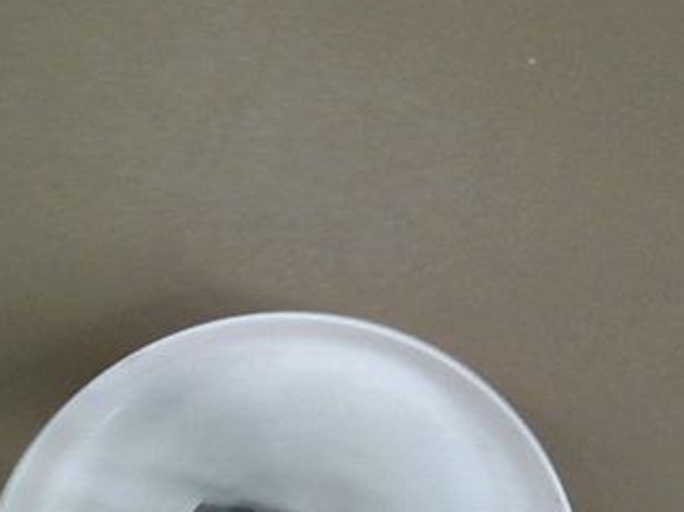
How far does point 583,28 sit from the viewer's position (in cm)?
26.6

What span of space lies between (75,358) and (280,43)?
117 mm

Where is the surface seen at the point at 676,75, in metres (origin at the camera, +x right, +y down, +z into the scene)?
(0.107, -0.058, 0.268)

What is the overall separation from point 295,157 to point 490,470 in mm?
115

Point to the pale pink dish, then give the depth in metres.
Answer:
(488,458), 0.251 metres

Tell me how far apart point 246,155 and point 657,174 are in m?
0.13

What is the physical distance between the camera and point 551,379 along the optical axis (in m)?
0.26

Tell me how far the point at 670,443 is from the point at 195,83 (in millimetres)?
192

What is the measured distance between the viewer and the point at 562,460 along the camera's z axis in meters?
0.27

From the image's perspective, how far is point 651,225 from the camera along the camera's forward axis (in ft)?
0.88

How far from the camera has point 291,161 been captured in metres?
0.26

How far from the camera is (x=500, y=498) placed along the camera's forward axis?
0.829 ft

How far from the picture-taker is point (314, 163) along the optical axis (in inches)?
10.19

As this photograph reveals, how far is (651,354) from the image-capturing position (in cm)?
26.7

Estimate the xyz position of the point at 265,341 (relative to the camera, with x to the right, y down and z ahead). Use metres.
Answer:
(-0.023, 0.026, 0.246)
